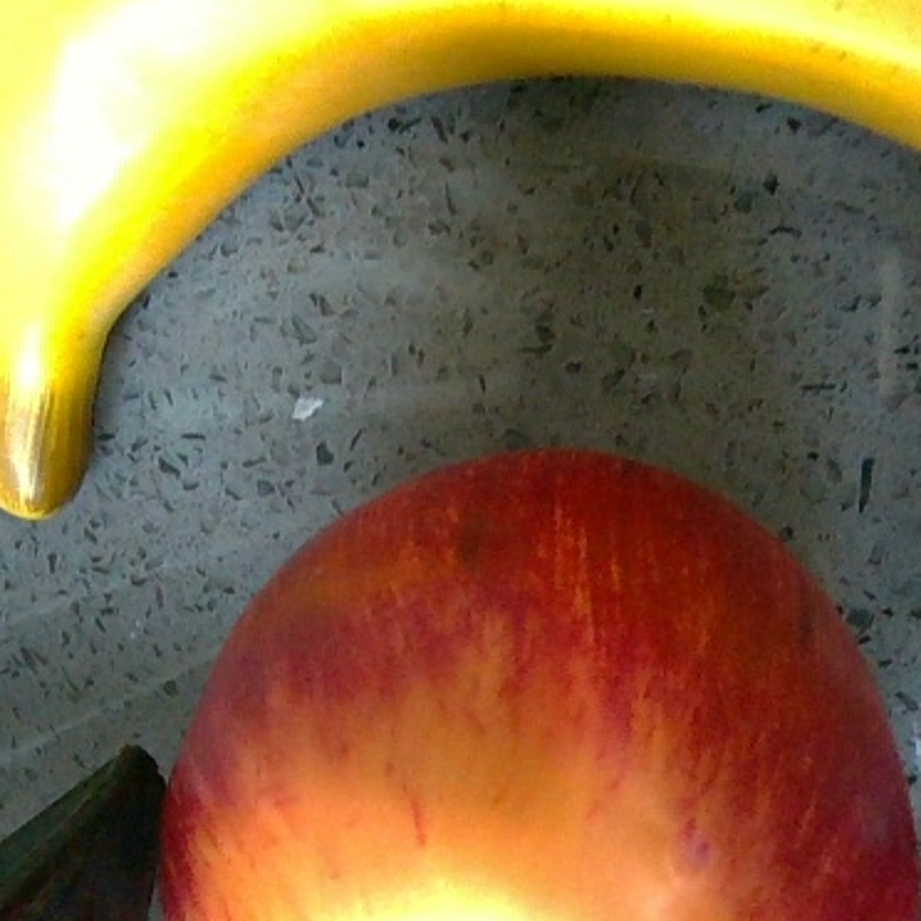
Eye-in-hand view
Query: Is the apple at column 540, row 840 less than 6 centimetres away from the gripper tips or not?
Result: Yes.
